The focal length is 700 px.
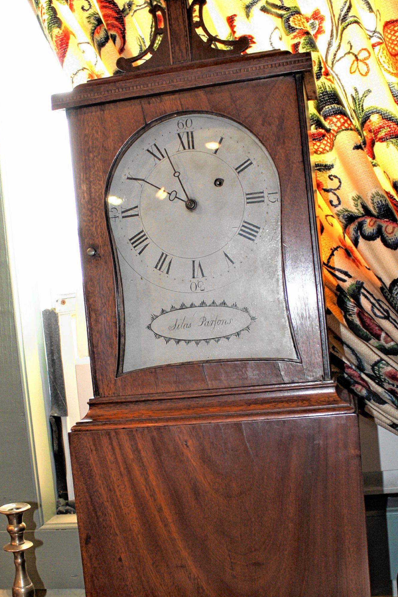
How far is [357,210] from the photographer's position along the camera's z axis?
3.54 ft

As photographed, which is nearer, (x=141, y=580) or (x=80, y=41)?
(x=141, y=580)

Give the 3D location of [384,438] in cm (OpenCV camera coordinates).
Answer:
(33, 25, 124)

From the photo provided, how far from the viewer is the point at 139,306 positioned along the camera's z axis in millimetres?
911

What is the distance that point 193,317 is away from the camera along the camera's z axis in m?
0.89

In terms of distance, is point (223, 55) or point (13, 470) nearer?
point (223, 55)

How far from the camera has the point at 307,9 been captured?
1104 millimetres

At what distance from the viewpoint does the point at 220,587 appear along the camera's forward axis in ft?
2.76

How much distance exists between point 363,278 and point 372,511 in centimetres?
43

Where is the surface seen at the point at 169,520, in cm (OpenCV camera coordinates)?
(-4, 28, 86)

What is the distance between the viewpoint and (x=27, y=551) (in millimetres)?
1295

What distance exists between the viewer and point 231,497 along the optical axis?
84cm

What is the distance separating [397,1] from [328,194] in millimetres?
292

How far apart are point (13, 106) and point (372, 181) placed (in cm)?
70

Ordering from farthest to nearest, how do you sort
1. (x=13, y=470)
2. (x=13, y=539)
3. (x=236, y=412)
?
1. (x=13, y=470)
2. (x=13, y=539)
3. (x=236, y=412)

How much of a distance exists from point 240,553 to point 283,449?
140 mm

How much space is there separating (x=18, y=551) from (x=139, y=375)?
0.40m

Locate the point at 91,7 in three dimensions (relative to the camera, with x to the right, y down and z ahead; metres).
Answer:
(-0.17, -0.47, 1.17)

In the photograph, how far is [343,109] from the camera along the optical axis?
1.09 meters

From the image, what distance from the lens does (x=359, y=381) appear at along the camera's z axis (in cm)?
113

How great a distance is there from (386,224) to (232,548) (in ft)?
1.75

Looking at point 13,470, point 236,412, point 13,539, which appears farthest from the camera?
point 13,470

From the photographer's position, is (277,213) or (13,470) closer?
(277,213)
